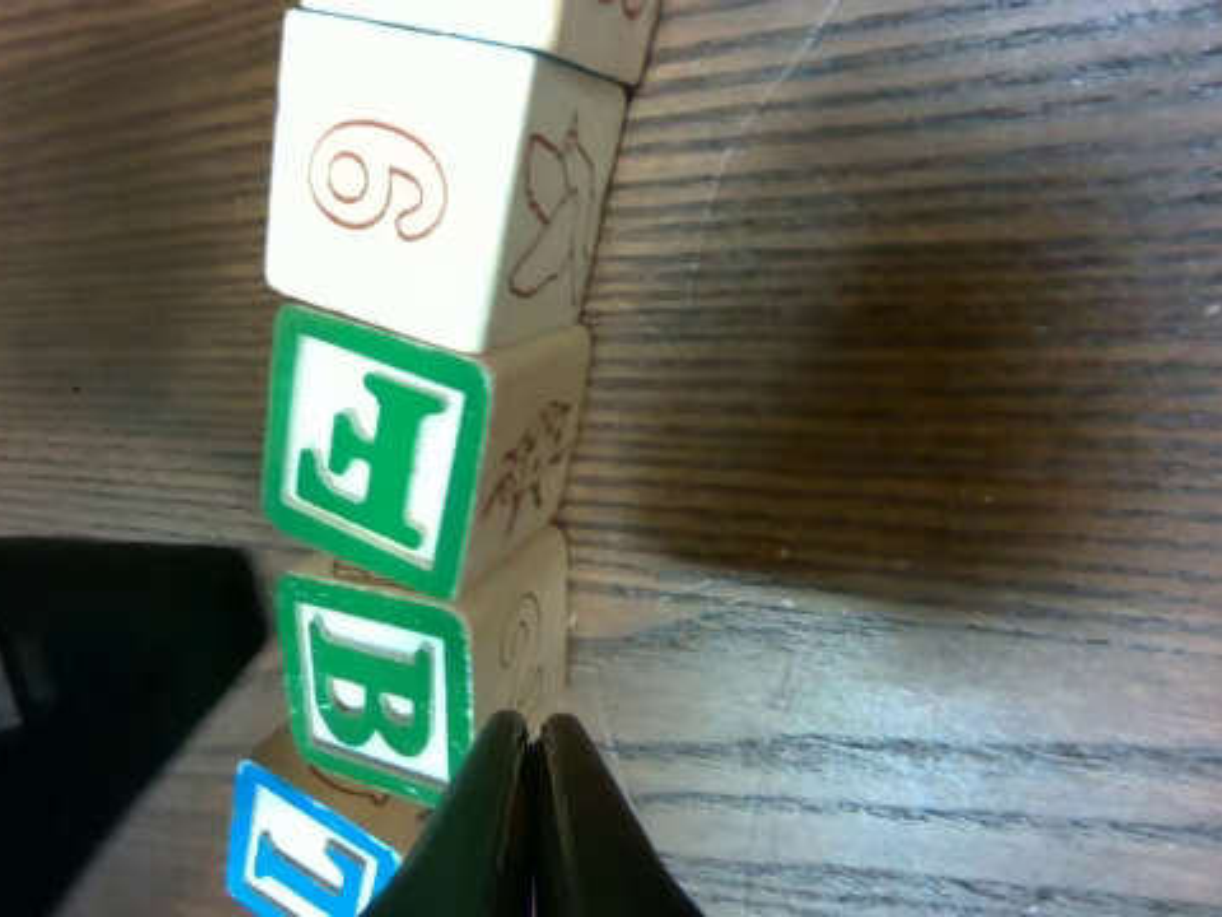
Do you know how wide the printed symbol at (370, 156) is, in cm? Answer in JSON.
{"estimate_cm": 1.0}
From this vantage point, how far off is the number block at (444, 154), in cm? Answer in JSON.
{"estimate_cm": 8.3}
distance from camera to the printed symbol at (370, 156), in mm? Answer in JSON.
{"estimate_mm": 87}
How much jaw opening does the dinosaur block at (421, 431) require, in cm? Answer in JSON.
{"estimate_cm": 3.9}
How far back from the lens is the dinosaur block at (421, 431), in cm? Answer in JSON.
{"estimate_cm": 9.3}
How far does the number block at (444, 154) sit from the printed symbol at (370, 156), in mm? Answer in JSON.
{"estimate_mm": 9}
